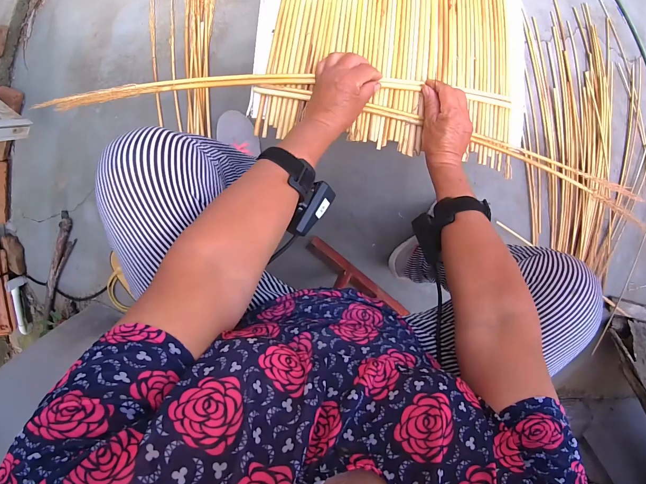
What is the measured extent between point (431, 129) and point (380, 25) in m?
0.178

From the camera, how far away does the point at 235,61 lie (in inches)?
24.22

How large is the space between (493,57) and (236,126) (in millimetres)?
509

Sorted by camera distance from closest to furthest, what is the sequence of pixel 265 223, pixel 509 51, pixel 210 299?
pixel 210 299 < pixel 265 223 < pixel 509 51

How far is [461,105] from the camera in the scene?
375mm

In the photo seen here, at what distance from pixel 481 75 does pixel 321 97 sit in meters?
0.264

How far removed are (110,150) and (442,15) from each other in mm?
489

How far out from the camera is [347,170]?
734 mm

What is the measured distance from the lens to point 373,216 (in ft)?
2.393

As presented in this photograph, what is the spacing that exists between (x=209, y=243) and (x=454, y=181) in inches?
11.60

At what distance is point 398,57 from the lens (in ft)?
1.335

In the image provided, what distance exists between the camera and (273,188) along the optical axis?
0.316 m

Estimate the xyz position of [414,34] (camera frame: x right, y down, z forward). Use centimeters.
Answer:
(14.0, -30.2, 39.5)

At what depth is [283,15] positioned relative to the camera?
0.393 meters

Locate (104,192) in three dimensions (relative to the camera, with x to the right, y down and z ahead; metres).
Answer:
(-0.213, -0.048, 0.264)

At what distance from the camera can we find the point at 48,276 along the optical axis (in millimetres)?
758

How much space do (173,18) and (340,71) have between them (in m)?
0.540

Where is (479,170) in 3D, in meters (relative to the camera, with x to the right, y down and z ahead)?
(0.368, -0.164, 0.689)

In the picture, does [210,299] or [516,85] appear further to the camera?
[516,85]

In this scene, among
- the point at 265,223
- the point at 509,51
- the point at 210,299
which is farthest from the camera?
the point at 509,51

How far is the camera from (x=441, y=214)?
1.227 ft

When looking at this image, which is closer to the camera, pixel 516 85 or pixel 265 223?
pixel 265 223

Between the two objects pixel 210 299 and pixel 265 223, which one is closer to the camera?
pixel 210 299
